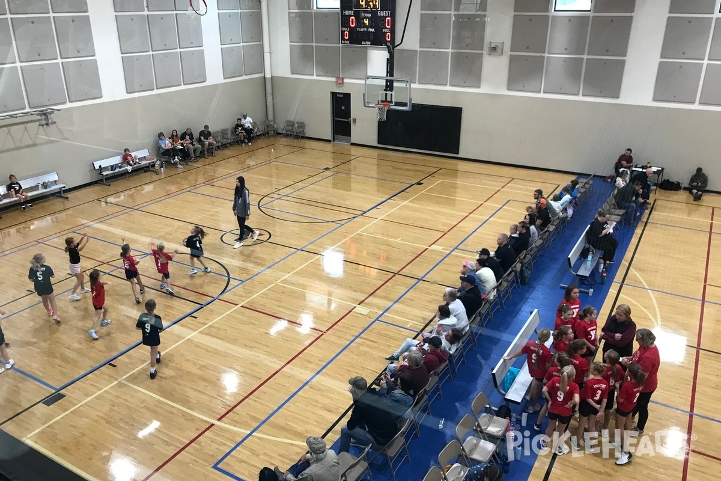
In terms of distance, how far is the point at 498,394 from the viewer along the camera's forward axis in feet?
27.7

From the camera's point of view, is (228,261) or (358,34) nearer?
(228,261)

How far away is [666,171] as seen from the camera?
18.3m

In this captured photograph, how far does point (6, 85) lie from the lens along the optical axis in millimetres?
15398

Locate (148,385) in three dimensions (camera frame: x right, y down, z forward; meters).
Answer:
(-3.33, 2.28, 8.59)

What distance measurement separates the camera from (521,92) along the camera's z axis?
19906mm

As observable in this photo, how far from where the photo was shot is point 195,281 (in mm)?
11891

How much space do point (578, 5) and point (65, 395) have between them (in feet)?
60.8

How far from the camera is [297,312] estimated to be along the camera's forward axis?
35.0 feet

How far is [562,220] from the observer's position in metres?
14.3

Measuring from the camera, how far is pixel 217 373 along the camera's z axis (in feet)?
29.1

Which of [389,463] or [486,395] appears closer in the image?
[389,463]

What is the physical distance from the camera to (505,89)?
20.1 metres

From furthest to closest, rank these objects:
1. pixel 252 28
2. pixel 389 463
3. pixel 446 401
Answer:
pixel 252 28 → pixel 446 401 → pixel 389 463

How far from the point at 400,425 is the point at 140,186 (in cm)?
1455

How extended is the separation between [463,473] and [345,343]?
3755mm

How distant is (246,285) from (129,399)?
386cm

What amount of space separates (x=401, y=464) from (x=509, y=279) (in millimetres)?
5314

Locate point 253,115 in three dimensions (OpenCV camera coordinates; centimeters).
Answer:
(-487, -569, 2478)

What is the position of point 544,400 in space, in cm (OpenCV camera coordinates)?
(272, 237, 809)

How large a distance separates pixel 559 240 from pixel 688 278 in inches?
120

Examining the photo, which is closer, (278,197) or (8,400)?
(8,400)

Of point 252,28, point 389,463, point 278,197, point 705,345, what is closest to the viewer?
point 389,463
